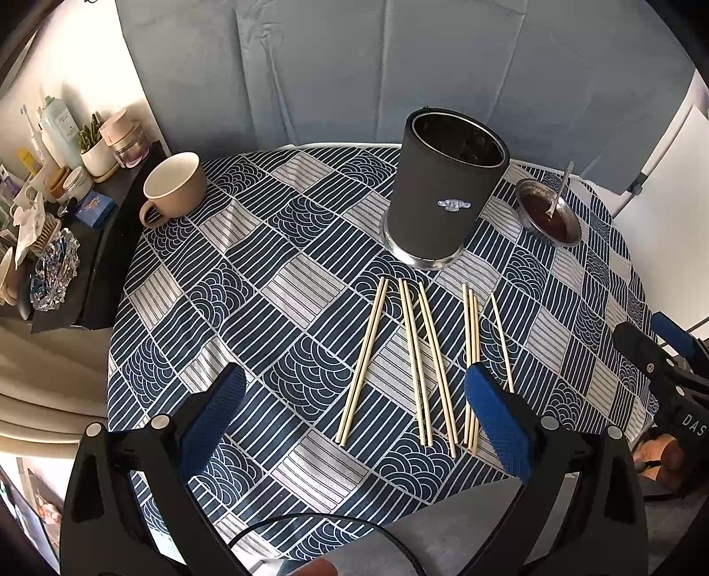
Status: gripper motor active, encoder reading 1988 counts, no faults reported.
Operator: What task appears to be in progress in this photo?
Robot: The gripper appears to be about to collect the chopsticks, possibly to place them in the dark cylindrical container.
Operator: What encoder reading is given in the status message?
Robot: 1988 counts
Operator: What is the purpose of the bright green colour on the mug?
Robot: The mug is beige, not green.
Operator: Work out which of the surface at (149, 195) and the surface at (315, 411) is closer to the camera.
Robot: Between the surface at (315, 411) and the surface at (149, 195), the nearer to the camera turns out to be the surface at (315, 411).
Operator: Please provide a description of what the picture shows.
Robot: Black gripper arms with blue pads are positioned over a round table with a navy and white patterned cloth, on which there are several light-coloured sticks, a dark cylindrical container, a beige mug and a small metal bowl holding a spoon.
